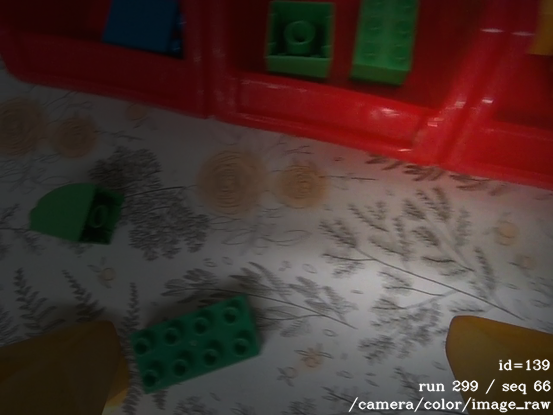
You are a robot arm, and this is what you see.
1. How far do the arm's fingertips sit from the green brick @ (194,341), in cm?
9.6 centimeters
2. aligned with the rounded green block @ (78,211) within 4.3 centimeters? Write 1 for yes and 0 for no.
0
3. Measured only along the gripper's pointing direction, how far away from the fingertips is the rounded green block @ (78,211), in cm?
8.8 centimeters
